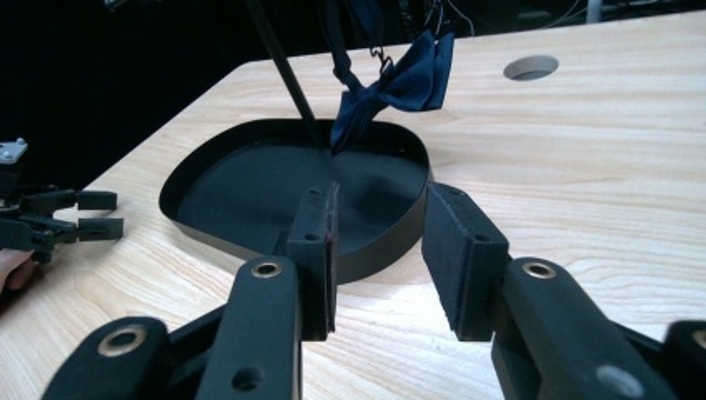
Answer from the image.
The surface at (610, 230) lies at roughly twenty-one centimetres from the camera.
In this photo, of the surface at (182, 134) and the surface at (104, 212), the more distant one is the surface at (182, 134).
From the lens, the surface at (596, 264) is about twenty centimetres away.
